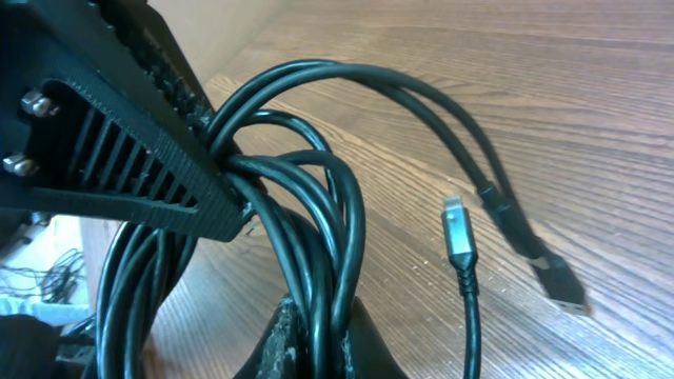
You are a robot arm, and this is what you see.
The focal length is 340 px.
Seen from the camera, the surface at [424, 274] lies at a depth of 29.3 centimeters.
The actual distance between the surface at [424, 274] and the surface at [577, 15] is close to 34.4 centimeters.
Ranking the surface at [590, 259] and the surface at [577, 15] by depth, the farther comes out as the surface at [577, 15].
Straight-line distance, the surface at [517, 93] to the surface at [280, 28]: 59.4 centimeters.
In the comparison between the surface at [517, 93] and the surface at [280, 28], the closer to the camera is the surface at [517, 93].
